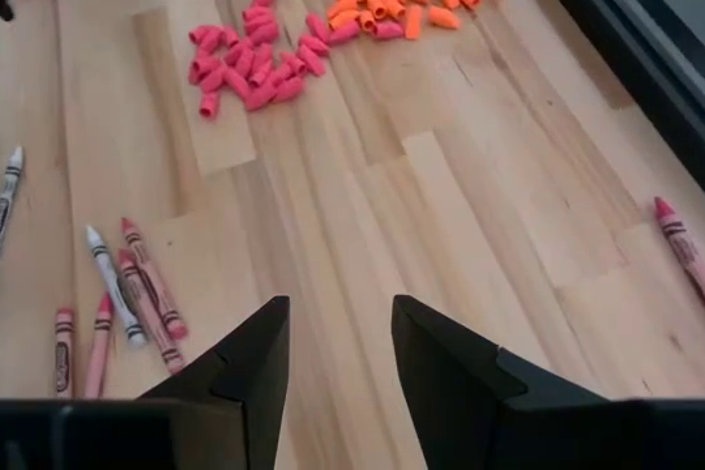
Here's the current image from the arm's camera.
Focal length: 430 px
In the end effector's frame, where vertically is the magenta crayon at [94, 379] compared with the gripper's line of pointing? Give it in millimeters. Count down as positive.
=> 106
Align with the stray red crayon at [671, 226]: left or right?
=> right
Quick check: fingertips to the stray red crayon at [671, 226], along the approach axis, how far? Give it in millimeters.
=> 134
How far forward of the tool tip is the magenta crayon at [94, 379], along the tool axis? Give it in millimeters.
=> 104
Is the magenta crayon at [94, 379] positioned to the left or right of the gripper in this frame?
=> left
